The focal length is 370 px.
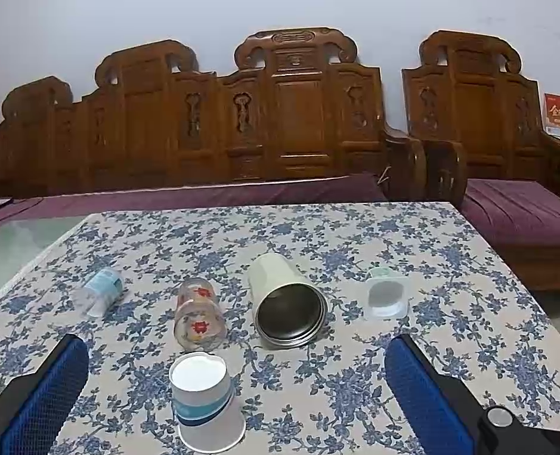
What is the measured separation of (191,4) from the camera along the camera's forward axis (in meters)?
1.413

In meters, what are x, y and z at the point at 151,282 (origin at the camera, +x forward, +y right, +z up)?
(0.610, -0.224, -0.096)

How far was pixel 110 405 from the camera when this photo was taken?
0.348 metres

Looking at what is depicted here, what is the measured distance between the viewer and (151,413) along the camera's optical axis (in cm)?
34.7

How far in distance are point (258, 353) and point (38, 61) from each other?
199.5 cm

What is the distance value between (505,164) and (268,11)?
1236mm

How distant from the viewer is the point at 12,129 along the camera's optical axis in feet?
5.351

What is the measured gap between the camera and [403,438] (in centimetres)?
30.7

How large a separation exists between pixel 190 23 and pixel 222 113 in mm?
463

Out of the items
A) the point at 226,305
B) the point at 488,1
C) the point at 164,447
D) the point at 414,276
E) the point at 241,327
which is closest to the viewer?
the point at 164,447

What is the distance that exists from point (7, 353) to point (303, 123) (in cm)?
135.4

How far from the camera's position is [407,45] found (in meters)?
1.406

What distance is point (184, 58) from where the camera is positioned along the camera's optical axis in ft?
4.890

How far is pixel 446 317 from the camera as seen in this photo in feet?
1.565

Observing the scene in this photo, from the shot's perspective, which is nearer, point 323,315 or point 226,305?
point 323,315

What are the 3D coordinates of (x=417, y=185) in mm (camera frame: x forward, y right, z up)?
(948, 375, 115)

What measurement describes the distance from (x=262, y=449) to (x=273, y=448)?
0.41 inches

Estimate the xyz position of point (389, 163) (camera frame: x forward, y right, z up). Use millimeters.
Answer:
(1341, 419, 241)

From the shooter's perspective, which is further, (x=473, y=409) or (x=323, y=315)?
(x=323, y=315)

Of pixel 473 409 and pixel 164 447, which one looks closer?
pixel 473 409

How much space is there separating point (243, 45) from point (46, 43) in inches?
43.24

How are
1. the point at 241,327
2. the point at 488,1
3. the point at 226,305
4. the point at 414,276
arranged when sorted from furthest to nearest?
the point at 488,1, the point at 414,276, the point at 226,305, the point at 241,327

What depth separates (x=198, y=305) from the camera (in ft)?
1.436
